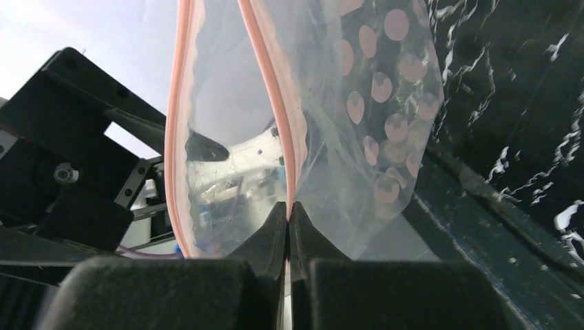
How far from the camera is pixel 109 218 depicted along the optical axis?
206 mm

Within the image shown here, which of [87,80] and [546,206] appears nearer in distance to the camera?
[87,80]

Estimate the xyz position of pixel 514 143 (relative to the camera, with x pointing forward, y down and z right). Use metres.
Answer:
(0.255, -0.021, 0.192)

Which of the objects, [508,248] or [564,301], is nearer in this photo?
[564,301]

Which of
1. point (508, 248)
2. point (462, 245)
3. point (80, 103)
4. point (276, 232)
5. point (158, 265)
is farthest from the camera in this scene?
point (462, 245)

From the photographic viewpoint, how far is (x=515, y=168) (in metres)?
0.26

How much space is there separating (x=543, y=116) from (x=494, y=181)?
78 mm

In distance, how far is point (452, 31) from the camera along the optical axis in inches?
11.44

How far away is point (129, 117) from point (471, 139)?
307mm

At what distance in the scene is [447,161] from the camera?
1.121 ft

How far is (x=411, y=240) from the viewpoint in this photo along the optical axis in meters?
0.45

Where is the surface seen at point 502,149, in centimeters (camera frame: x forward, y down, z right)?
(26.8, -1.7, 19.0)

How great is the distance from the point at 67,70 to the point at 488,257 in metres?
0.40

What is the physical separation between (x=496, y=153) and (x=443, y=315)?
30.2 cm

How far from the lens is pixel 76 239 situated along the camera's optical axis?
18.5 cm

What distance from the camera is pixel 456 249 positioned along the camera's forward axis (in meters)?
0.36

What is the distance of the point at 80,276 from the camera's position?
33 millimetres
